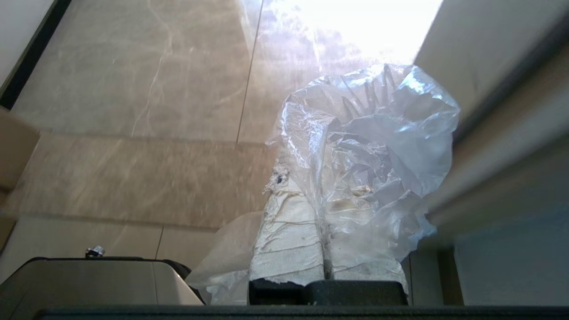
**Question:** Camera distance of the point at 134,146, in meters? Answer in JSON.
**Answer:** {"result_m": 0.841}

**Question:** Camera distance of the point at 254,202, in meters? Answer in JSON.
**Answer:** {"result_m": 0.749}

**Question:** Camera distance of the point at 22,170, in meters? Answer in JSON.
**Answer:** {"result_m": 0.821}

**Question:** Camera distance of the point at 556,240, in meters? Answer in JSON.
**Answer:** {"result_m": 0.357}

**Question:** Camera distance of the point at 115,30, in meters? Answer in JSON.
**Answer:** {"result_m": 1.047}

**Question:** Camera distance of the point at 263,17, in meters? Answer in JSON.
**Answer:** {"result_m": 1.026}

